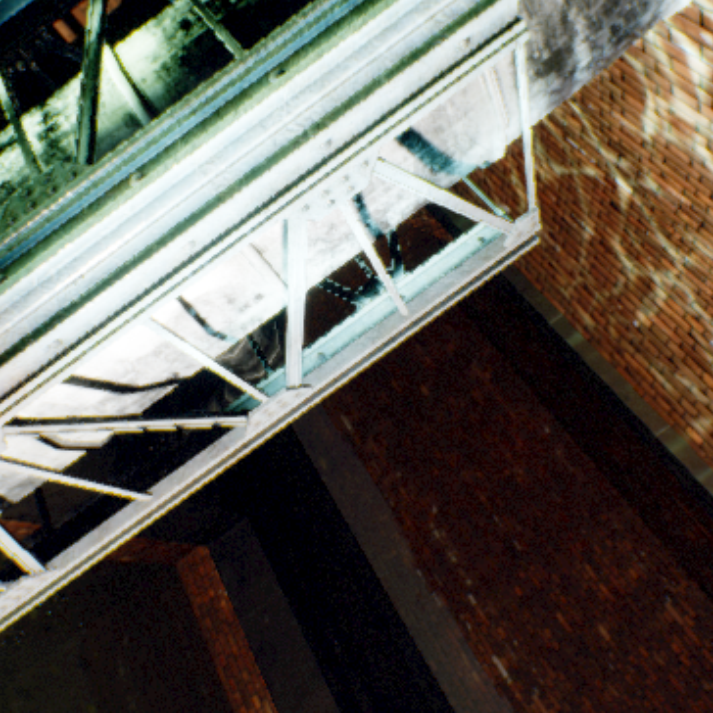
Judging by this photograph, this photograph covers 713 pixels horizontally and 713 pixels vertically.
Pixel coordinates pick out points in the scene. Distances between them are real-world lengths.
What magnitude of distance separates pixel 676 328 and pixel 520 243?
3.77 meters

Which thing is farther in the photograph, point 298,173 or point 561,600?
point 561,600

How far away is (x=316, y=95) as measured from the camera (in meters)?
0.77

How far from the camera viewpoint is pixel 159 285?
2.75 feet

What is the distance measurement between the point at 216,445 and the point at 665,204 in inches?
135

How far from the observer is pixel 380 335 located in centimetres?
133

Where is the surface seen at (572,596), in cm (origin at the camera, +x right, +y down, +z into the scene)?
(303, 331, 978)

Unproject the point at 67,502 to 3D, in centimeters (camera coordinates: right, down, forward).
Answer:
(-275, 134, 596)

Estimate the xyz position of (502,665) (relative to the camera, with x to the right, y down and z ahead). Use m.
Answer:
(2.00, 4.26, 9.76)

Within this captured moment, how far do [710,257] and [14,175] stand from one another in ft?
12.7

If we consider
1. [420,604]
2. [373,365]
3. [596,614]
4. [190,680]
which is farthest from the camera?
[373,365]

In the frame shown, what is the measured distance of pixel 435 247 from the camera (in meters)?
10.8

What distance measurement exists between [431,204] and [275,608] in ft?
18.0

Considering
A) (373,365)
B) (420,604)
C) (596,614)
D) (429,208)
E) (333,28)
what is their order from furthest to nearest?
1. (373,365)
2. (420,604)
3. (596,614)
4. (429,208)
5. (333,28)

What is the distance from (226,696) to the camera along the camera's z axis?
8417 millimetres

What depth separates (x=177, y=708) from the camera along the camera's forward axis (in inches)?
336

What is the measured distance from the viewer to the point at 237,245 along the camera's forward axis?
84 cm

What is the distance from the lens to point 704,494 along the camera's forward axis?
542 centimetres

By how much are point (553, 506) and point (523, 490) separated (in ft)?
1.51

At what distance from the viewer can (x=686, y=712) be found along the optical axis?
9.07m

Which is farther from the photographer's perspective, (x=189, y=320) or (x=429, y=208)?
(x=429, y=208)

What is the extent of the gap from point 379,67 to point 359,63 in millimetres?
26

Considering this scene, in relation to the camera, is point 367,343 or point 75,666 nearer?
point 367,343
